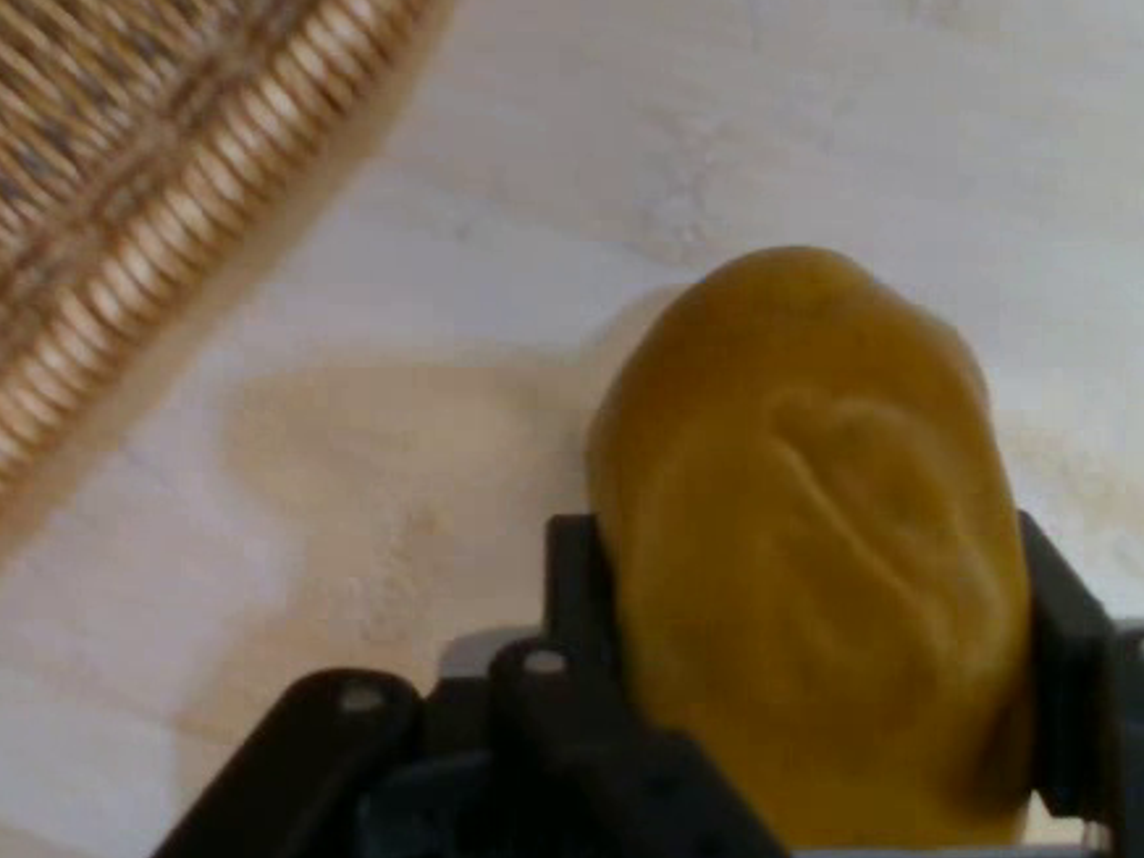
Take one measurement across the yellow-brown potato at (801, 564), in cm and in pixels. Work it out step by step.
True size ≈ 4.1 cm
Opposite edges: (616, 607), (1015, 516)
Apparent size = √((1015 - 616)² + (607 - 516)²) = 409 px
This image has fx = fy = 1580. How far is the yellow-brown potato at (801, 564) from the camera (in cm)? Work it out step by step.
Depth = focal length × true size / apparent size = 1580 × 4.1 / 409 = 15.8 cm
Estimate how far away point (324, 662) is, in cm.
25.5
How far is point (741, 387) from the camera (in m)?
0.169
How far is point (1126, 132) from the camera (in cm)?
24.3
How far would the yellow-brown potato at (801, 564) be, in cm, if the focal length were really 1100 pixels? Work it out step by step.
Depth = focal length × true size / apparent size = 1100 × 4.1 / 409 = 11.0 cm
